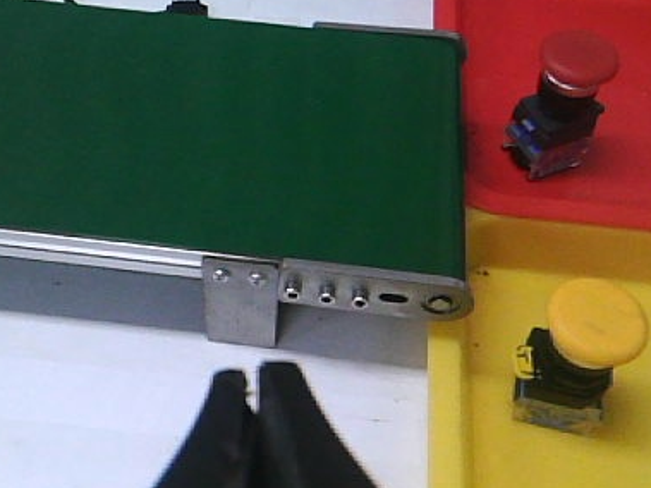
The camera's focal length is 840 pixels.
Left of the end effector or right of it, where's the yellow button seen at (596, 323)? Right
Camera-to-red button seen at (577, 57) range? 41.5 cm
Quick one: is the red button seen at (577, 57) leftward of the tool tip? (Y/N) N
